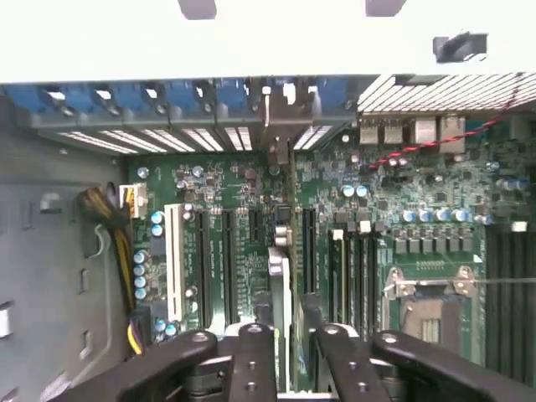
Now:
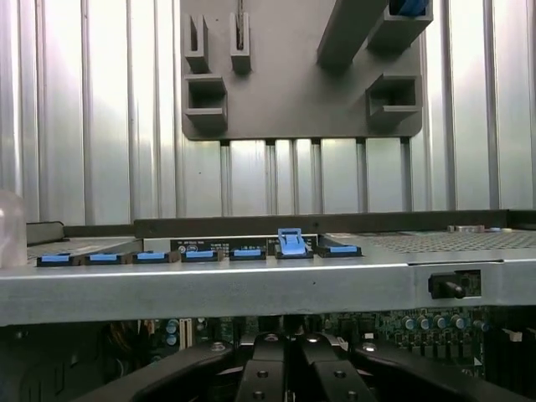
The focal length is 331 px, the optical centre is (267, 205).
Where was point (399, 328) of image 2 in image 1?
[397, 223]
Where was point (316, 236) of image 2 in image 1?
hidden
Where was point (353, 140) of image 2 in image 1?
hidden
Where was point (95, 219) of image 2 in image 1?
hidden
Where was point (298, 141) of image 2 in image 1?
hidden
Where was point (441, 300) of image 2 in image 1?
[446, 66]
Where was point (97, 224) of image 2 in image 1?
hidden
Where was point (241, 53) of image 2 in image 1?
out of view
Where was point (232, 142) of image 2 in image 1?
hidden
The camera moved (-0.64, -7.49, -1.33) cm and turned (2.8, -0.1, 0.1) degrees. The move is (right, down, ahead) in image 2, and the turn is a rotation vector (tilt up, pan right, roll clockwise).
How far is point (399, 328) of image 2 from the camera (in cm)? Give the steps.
In image 1: (397, 223)
Lens distortion: small
Without the rotation = (397, 223) rotated by (-2.8, 0.1, -0.1) degrees = (398, 239)
Shift in y = 239 - 328 = -89 px
Pixels from centre = 239 - 205 = 34 px
Depth = (focal length * move down - pixels from centre * move ahead) / shift = (331 * (-7.49) - 34 * (-1.33)) / (-89) = (-2479.19 - (-45.22)) / (-89) = -2433.97 / (-89) = 27.3 cm
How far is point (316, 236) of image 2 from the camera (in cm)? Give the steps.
In image 1: hidden, so can't triangulate
Estimated depth ≈ 27.0 cm
